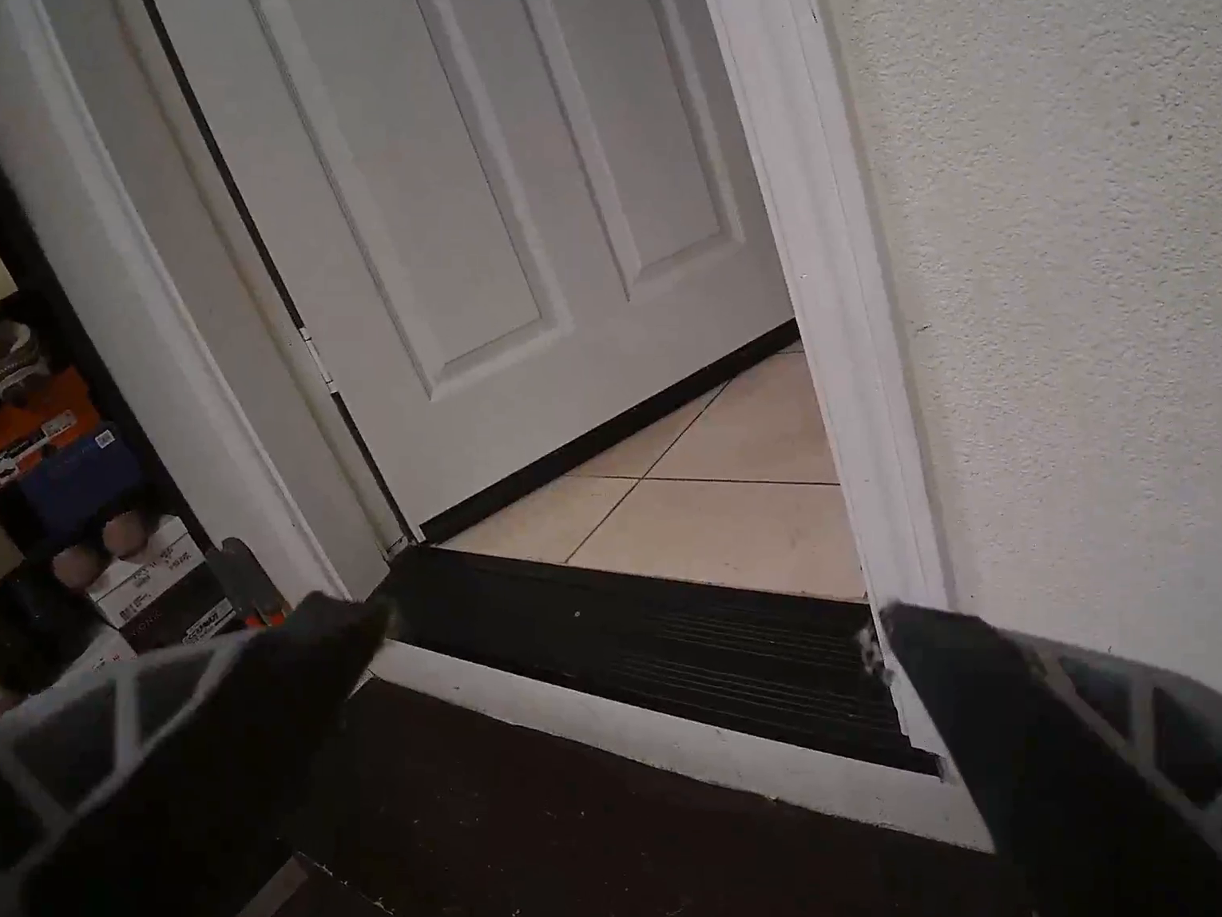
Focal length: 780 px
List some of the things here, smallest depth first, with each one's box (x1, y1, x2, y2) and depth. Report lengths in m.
1. sneaker: [50, 542, 108, 593]; 1.122 m
2. sneaker: [101, 509, 149, 558]; 1.175 m

